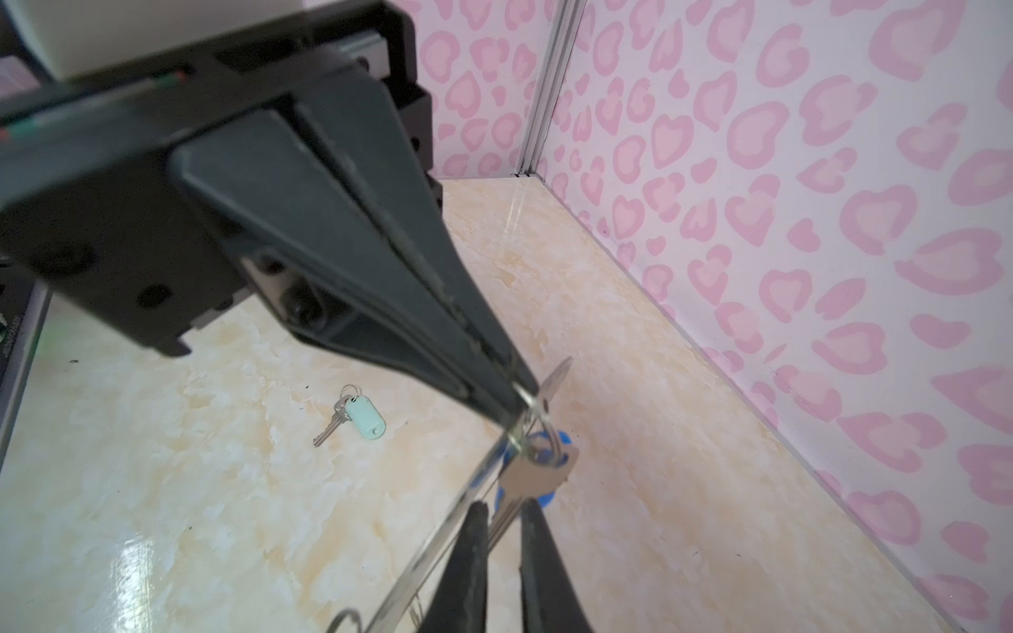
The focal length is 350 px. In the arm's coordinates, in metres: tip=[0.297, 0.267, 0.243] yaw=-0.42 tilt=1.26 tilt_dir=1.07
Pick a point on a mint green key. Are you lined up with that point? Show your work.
Mint green key: at (360, 410)
Spot straight below the gripper: (432, 632)
Gap right in the picture ≈ -0.094 m
Gap up in the picture ≈ 0.156 m
Picture right, in the arm's axes = (cos(yaw), sin(yaw)) = (cos(-0.42), sin(-0.42)) = (0.913, -0.408)
Picture up, in the arm's axes = (-sin(yaw), cos(yaw)) = (0.408, 0.913)
Move = gap right · picture right + gap up · picture up = -0.094 · (0.913, -0.408) + 0.156 · (0.408, 0.913) = (-0.022, 0.181) m
Goal = tip + move = (0.297, 0.267) + (-0.022, 0.181) = (0.275, 0.448) m
Length of the move = √((-0.022)² + 0.181²) = 0.182 m
Lined up (within 0.02 m)? 0.182 ≥ 0.02, so no
